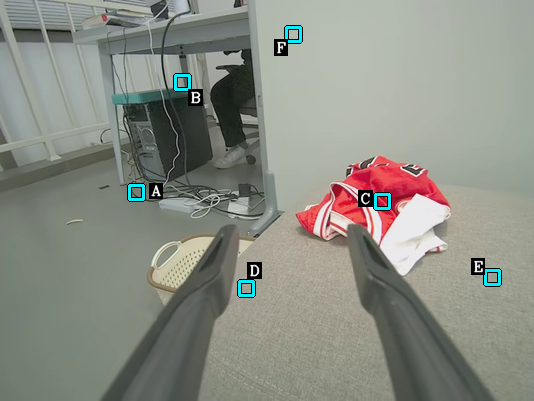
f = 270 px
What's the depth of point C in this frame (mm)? ~342 mm
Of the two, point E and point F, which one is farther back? point F
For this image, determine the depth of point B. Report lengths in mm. ~1951 mm
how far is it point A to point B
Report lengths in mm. ~821 mm
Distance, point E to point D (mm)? ~258 mm
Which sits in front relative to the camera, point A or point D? point D
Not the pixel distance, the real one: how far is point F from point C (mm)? ~655 mm
